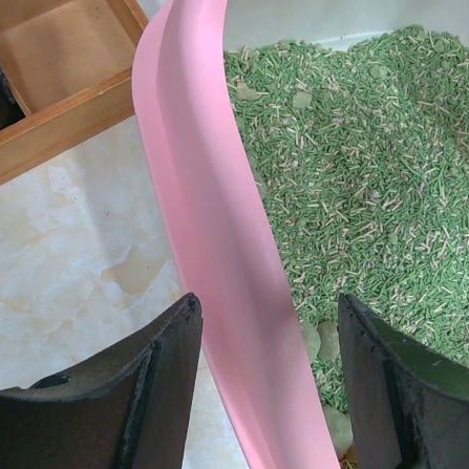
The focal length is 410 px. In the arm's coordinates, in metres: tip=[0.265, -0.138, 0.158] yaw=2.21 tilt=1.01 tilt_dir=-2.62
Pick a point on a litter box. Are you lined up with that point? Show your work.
Litter box: at (226, 256)
Where the gripper would land if it went straight down: (269, 305)
Offset right in the image ~ -0.016 m
Offset up in the image ~ 0.019 m
Image right, in the arm's axes = (cos(yaw), sin(yaw)) = (cos(2.21), sin(2.21)) = (-0.597, 0.803)
Image up, in the arm's axes = (-sin(yaw), cos(yaw)) = (-0.803, -0.597)
Move = offset right * image right + offset up * image up = -0.016 * (-0.597, 0.803) + 0.019 * (-0.803, -0.597) = (-0.006, -0.024) m
Target = tip + move = (0.265, -0.138) + (-0.006, -0.024) = (0.259, -0.162) m
Length of the move = sqrt((-0.006)**2 + (-0.024)**2) = 0.025 m
Lined up (within 0.02 m)? 0.025 >= 0.02, so no
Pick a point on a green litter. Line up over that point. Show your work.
Green litter: at (391, 201)
Where the gripper would land if it went straight down: (269, 305)
Offset right in the image ~ 0.102 m
Offset up in the image ~ 0.070 m
Image right, in the arm's axes = (cos(yaw), sin(yaw)) = (cos(2.21), sin(2.21)) = (-0.597, 0.803)
Image up, in the arm's axes = (-sin(yaw), cos(yaw)) = (-0.803, -0.597)
Move = offset right * image right + offset up * image up = 0.102 * (-0.597, 0.803) + 0.070 * (-0.803, -0.597) = (-0.117, 0.040) m
Target = tip + move = (0.265, -0.138) + (-0.117, 0.040) = (0.148, -0.098) m
Length of the move = sqrt((-0.117)**2 + 0.040**2) = 0.124 m
Lined up to begin with (within 0.02 m)? 0.124 >= 0.02, so no
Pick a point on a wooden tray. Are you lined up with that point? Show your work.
Wooden tray: at (65, 51)
Where the gripper would land if it went straight down: (269, 305)
Offset right in the image ~ -0.121 m
Offset up in the image ~ 0.174 m
Image right, in the arm's axes = (cos(yaw), sin(yaw)) = (cos(2.21), sin(2.21)) = (-0.597, 0.803)
Image up, in the arm's axes = (-sin(yaw), cos(yaw)) = (-0.803, -0.597)
Move = offset right * image right + offset up * image up = -0.121 * (-0.597, 0.803) + 0.174 * (-0.803, -0.597) = (-0.067, -0.201) m
Target = tip + move = (0.265, -0.138) + (-0.067, -0.201) = (0.198, -0.339) m
Length of the move = sqrt((-0.067)**2 + (-0.201)**2) = 0.212 m
Lined up (within 0.02 m)? 0.212 >= 0.02, so no
